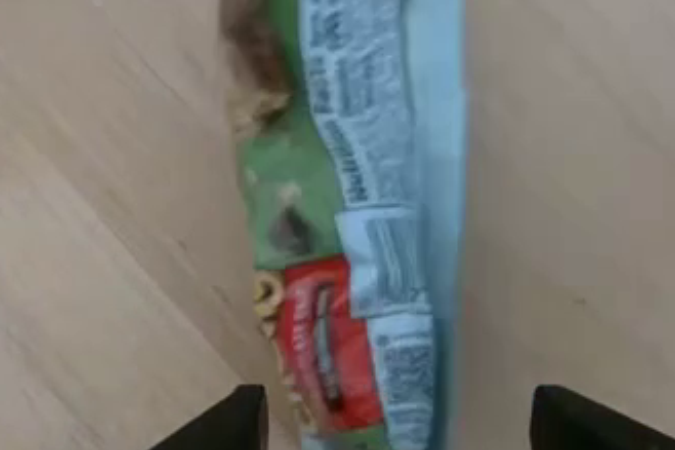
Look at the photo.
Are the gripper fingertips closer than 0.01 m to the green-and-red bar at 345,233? no
